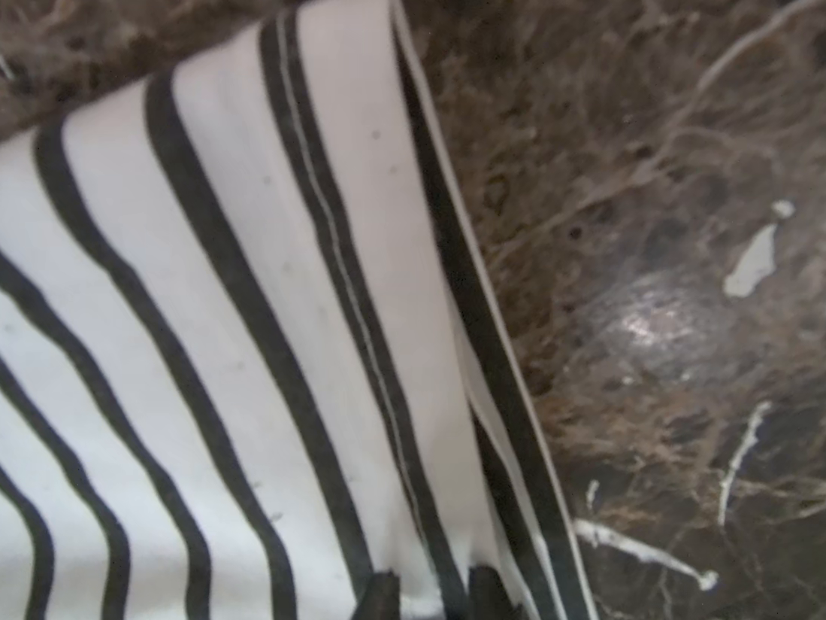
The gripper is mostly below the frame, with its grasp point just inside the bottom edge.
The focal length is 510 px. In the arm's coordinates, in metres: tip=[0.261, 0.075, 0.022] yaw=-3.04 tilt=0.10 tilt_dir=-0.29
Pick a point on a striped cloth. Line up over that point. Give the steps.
Striped cloth: at (121, 390)
Where the gripper would land: (441, 533)
Error right in the picture ≈ -0.054 m
Error up in the picture ≈ 0.038 m
Picture right, in the arm's axes = (cos(yaw), sin(yaw)) = (cos(-3.04), sin(-3.04)) = (-0.995, -0.101)
Picture up, in the arm's axes = (-sin(yaw), cos(yaw)) = (0.101, -0.995)
Move = error right · picture right + error up · picture up = -0.054 · (-0.995, -0.101) + 0.038 · (0.101, -0.995) = (0.058, -0.032) m
Goal = tip + move = (0.261, 0.075) + (0.058, -0.032) = (0.319, 0.043) m
Distance to move = √(0.058² + (-0.032)²) = 0.066 m
Lined up already (within 0.02 m)? 0.066 ≥ 0.02, so no
